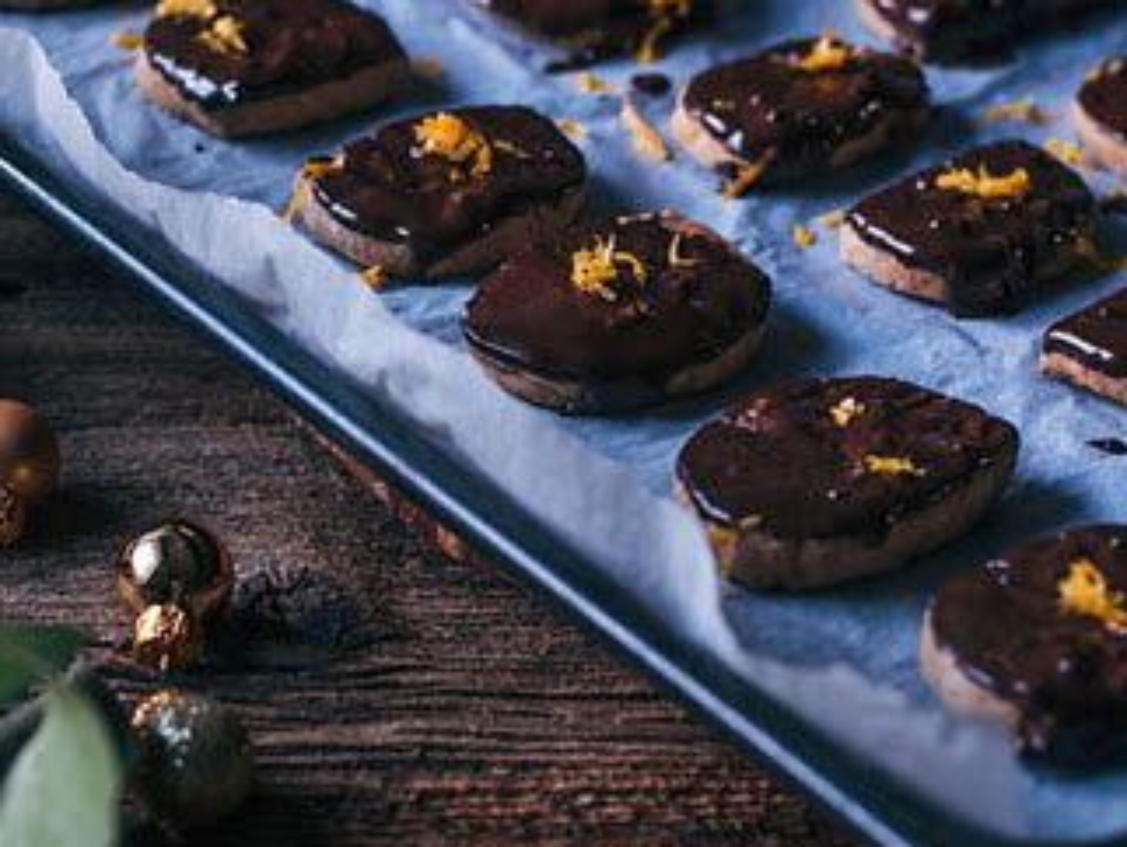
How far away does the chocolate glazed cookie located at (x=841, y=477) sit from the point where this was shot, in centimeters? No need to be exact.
It's roughly 79 centimeters from the lens.
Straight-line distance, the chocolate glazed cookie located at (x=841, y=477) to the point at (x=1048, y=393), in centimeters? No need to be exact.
It's about 6 centimeters.
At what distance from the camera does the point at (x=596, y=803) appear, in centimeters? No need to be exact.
About 77 centimeters from the camera.
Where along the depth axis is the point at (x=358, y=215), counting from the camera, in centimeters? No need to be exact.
About 86 centimeters from the camera.
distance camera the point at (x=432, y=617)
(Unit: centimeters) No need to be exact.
The point at (x=432, y=617) sits about 81 centimeters away.
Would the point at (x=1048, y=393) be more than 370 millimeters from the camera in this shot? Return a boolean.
true
